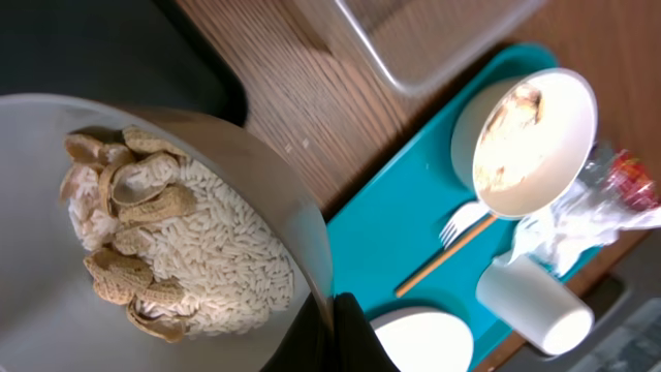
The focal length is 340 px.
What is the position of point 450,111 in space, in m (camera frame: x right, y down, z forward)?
(0.097, -0.062, 0.272)

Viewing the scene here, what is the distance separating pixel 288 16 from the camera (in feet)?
0.71

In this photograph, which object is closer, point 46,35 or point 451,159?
point 46,35

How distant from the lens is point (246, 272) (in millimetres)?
121

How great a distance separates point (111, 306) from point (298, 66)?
6.97 inches

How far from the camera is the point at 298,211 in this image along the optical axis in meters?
0.09

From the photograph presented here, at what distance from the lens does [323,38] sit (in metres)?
0.23

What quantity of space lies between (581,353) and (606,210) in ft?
0.77

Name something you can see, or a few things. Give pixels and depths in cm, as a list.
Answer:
- black tray (103, 52): 19.2 cm

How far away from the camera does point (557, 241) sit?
35.4cm

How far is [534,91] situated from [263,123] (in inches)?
8.65

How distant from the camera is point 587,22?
0.957 ft

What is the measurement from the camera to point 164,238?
115 mm

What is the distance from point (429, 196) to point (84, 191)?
260 mm

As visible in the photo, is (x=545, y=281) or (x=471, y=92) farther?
(x=545, y=281)

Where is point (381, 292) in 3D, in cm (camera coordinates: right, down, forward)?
(5.0, 10.5, 33.4)

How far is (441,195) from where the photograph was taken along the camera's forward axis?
0.31m

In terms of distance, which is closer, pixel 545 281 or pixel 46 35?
pixel 46 35
